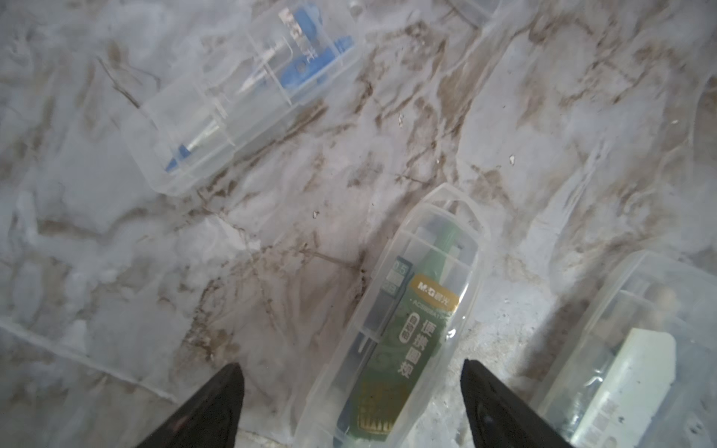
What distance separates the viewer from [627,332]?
10.5 centimetres

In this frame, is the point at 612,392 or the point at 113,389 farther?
the point at 113,389

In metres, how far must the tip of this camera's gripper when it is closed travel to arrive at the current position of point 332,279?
0.047

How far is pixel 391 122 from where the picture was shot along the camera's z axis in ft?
0.431

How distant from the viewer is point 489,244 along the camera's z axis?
0.125 metres

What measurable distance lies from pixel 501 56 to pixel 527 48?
0.013m

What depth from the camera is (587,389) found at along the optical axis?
104 mm

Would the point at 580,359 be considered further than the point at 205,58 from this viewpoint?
No

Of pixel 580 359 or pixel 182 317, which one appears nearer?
pixel 580 359

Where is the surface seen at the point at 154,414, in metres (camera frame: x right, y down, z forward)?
(-0.109, 0.092, 0.137)

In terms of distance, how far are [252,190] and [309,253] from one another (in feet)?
0.147

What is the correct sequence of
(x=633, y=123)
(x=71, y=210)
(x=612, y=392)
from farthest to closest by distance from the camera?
(x=71, y=210) → (x=633, y=123) → (x=612, y=392)

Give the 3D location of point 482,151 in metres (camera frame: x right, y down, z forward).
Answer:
(0.065, -0.038, 0.127)

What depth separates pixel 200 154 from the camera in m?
0.134

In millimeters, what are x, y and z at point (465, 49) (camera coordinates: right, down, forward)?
(57, -89, 130)

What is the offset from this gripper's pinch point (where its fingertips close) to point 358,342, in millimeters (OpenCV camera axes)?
(2, -3, 23)

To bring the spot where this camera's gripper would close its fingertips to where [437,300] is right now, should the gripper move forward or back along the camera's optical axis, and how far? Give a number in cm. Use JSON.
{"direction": "forward", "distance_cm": 2.0}

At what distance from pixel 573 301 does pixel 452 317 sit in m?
0.061

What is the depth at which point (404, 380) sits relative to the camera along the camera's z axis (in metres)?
0.110

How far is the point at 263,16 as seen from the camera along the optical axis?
13.8 cm

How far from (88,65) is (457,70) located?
21.0 cm

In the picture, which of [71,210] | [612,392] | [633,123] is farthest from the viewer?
[71,210]

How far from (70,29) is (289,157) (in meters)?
0.154

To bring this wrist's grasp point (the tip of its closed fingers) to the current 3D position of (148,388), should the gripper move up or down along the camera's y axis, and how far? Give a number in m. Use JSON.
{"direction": "down", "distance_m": 0.029}

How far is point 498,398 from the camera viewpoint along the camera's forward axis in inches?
2.87

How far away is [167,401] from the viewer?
136 millimetres

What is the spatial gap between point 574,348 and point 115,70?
27.4 centimetres
